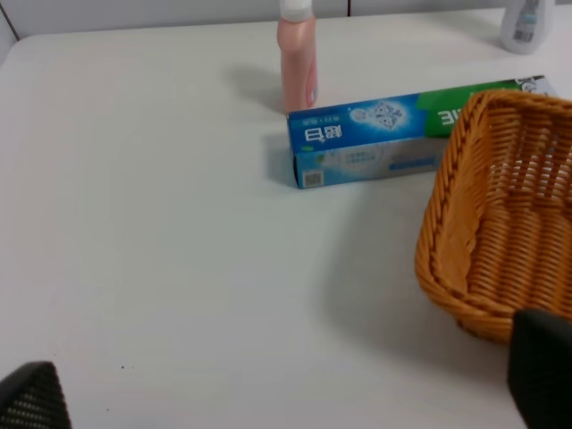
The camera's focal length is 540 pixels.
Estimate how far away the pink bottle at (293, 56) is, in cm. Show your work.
Real size ≈ 3.5 cm
Opposite edges: (280, 56), (316, 56)
Apparent size = 316 - 280 = 36 px
Distance from the camera = focal length × real size / apparent size = 540 × 3.5 / 36 = 52.5 cm
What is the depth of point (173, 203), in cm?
46.8
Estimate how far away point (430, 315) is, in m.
0.393
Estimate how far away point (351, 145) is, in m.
0.445
